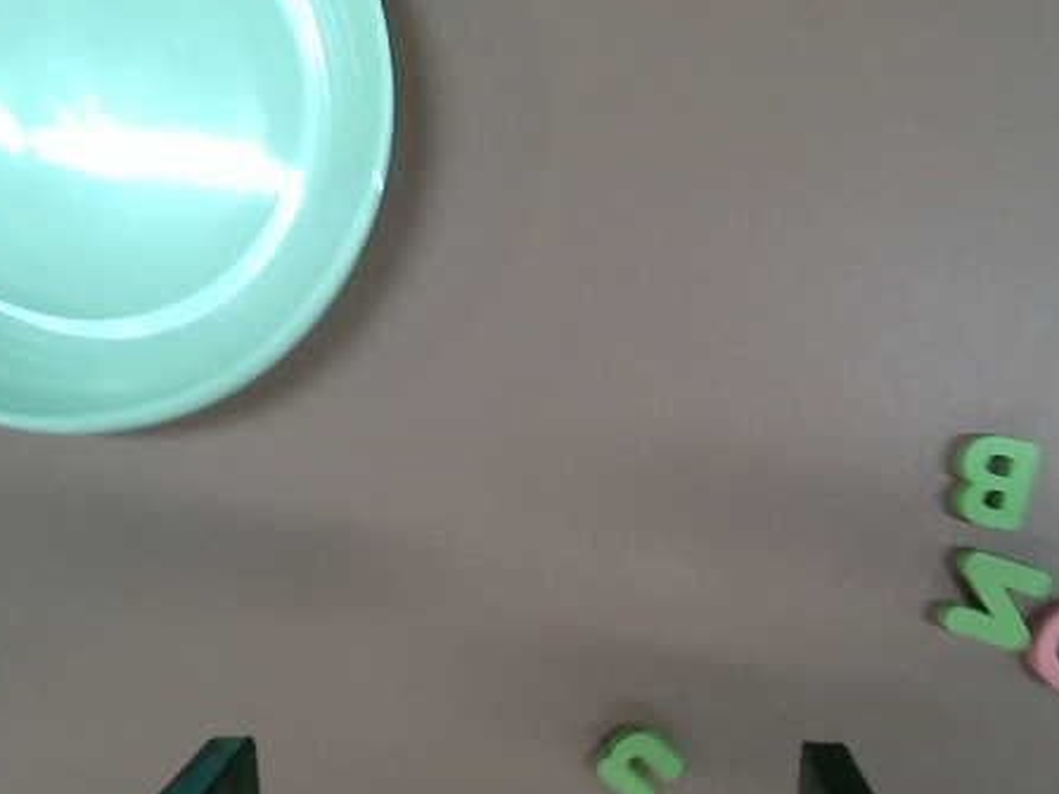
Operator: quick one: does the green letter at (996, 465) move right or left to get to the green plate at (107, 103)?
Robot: left
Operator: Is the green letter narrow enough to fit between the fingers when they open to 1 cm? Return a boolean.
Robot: false
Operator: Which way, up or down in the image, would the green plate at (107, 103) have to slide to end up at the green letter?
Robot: down
